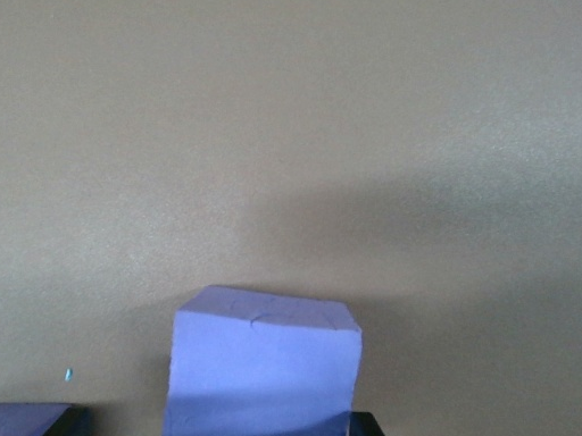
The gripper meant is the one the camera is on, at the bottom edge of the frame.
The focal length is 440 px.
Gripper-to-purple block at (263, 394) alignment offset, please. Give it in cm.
Roughly 1.5 centimetres to the right and 2.3 centimetres up.
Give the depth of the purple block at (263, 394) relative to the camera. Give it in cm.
It's about 14.2 centimetres away.
